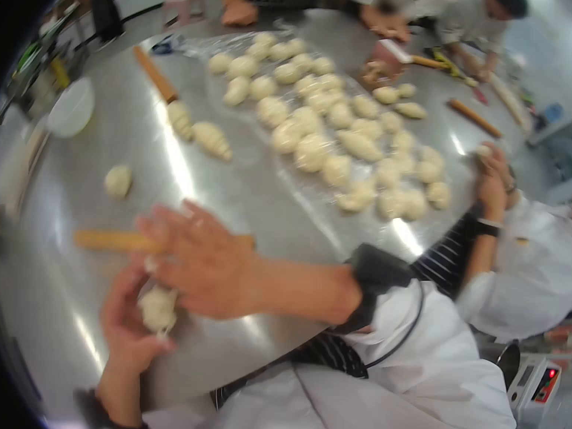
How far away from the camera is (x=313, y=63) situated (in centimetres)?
39.5

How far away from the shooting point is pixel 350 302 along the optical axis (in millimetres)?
228

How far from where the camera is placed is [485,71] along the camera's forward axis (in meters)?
0.618

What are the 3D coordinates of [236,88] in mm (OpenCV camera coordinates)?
(-91, -211, 336)

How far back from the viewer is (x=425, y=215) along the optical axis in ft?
1.133

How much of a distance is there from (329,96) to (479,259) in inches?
18.73

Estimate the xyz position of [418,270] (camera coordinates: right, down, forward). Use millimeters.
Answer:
(343, 150, 509)

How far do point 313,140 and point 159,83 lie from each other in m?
0.313

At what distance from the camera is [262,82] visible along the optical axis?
0.359m

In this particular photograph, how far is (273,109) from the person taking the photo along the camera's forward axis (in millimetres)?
339

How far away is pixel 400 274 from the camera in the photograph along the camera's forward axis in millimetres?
208

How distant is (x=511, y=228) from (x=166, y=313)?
2.123ft

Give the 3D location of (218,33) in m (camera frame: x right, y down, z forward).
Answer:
(-0.205, -0.484, 0.450)

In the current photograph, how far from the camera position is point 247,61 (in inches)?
14.25

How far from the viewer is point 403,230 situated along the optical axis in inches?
13.40

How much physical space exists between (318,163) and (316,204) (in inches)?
2.40
